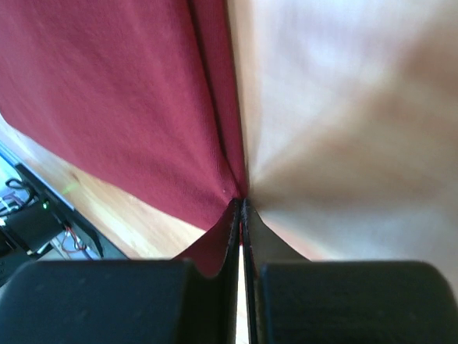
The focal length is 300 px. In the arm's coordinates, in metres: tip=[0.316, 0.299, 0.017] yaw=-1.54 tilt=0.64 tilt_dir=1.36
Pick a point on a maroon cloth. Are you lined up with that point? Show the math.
Maroon cloth: at (116, 77)
Going straight down, the gripper lands at: (243, 205)
Error right in the image ≈ -0.080 m
Error up in the image ≈ 0.046 m
Image right, in the arm's axes = (cos(yaw), sin(yaw)) = (cos(-1.54), sin(-1.54)) = (0.031, -1.000)
Image up, in the arm's axes = (-sin(yaw), cos(yaw)) = (1.000, 0.031)
Move = error right × image right + error up × image up = -0.080 × (0.031, -1.000) + 0.046 × (1.000, 0.031) = (0.044, 0.081) m
Target = tip + move = (0.316, 0.299) + (0.044, 0.081) = (0.360, 0.380) m
Length of the move = √(0.044² + 0.081²) = 0.092 m
Lined up (within 0.02 m)? 0.092 ≥ 0.02, so no
